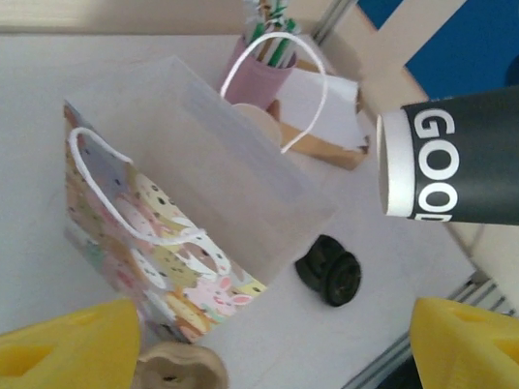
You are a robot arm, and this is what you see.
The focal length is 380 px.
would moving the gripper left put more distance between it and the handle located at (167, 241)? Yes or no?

No

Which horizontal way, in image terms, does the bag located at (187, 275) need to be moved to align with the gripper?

Right

